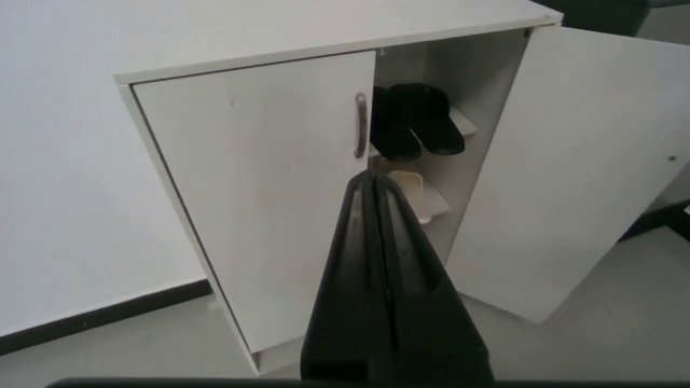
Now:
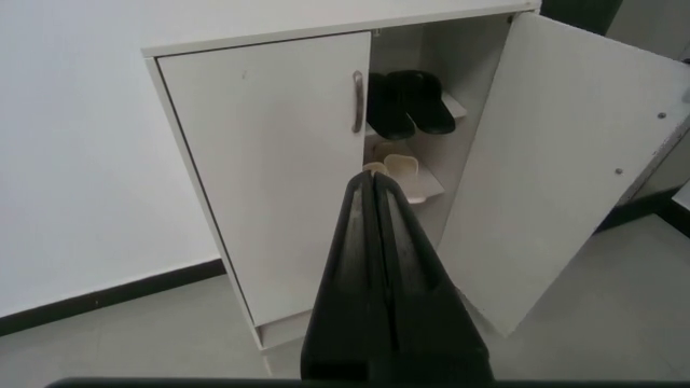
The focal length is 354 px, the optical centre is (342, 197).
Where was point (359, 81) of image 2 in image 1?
[362, 102]
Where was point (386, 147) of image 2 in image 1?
[390, 166]
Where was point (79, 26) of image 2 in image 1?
[57, 39]
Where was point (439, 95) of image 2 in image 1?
[447, 111]
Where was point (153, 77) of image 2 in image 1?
[128, 104]
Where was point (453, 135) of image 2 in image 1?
[462, 154]
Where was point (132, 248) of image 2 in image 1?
[121, 268]
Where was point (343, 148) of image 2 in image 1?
[344, 173]
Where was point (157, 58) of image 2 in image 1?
[133, 85]
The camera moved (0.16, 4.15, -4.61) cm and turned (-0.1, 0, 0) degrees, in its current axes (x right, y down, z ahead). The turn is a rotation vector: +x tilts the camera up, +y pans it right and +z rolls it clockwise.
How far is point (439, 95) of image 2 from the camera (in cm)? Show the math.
In image 1: (447, 111)
Lens distortion: small
Corrected for the turn = (447, 111) rotated by (0.1, 0, 0) degrees = (447, 110)
Disparity in y = 110 - 95 = 15 px
Pixels from centre = 110 - 197 = -87 px
Depth = (focal length * move down - pixels from centre * move ahead) / disparity = (354 * 4.15 - (-87) * (-4.61)) / 15 = (1469.1 - 401.07) / 15 = 1068.03 / 15 = 71.2 cm
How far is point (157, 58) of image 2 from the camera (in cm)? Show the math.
In image 1: (133, 85)
Lens distortion: small
Corrected for the turn = (133, 85) rotated by (0.1, 0, 0) degrees = (133, 84)
Disparity in y = 84 - 58 = 26 px
Pixels from centre = 84 - 197 = -113 px
Depth = (focal length * move down - pixels from centre * move ahead) / disparity = (354 * 4.15 - (-113) * (-4.61)) / 26 = (1469.1 - 520.93) / 26 = 948.17 / 26 = 36.5 cm
